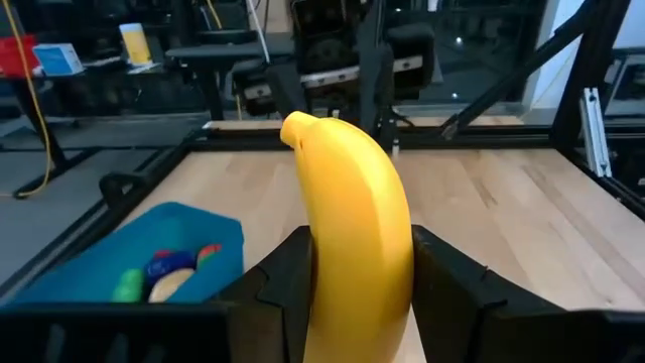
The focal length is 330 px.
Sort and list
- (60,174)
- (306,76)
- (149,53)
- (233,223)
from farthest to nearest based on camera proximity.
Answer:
(60,174) > (149,53) > (233,223) > (306,76)

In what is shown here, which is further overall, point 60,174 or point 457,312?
point 60,174

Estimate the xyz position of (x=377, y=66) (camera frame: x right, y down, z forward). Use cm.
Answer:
(4.4, -10.1, 27.7)

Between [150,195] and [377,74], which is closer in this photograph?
[377,74]

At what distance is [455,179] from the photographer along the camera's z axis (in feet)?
1.74

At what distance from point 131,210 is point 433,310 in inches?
20.69

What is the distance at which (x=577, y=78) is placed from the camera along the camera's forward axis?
0.54 metres

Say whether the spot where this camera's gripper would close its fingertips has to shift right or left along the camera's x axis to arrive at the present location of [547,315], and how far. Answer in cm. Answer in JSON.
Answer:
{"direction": "right", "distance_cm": 1.9}

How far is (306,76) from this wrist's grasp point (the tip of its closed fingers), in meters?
0.24

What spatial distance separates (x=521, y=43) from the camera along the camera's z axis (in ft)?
10.16

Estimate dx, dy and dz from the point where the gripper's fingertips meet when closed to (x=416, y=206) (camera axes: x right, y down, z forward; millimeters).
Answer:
(122, 12, 362)

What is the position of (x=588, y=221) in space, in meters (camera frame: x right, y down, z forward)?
(0.346, 0.048, 0.425)

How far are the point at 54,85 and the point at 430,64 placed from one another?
428.8cm

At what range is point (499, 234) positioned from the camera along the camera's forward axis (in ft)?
1.35

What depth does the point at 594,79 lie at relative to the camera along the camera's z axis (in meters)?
0.53

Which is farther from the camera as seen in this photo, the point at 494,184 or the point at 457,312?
the point at 494,184

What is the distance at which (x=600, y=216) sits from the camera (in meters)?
0.43

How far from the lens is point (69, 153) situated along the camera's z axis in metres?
2.75

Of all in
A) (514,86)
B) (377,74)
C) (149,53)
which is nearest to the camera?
(377,74)

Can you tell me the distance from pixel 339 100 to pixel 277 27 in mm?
850

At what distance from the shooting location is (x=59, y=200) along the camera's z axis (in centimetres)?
214.6

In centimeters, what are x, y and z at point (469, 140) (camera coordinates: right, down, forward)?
(27.3, -8.4, 61.9)

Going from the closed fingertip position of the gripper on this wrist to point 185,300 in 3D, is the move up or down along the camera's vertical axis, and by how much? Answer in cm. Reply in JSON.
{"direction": "down", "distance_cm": 8.2}

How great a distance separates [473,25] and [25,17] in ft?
13.32

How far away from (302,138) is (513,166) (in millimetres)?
560

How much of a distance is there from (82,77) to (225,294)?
2.26 m

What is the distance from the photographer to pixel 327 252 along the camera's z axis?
0.09 m
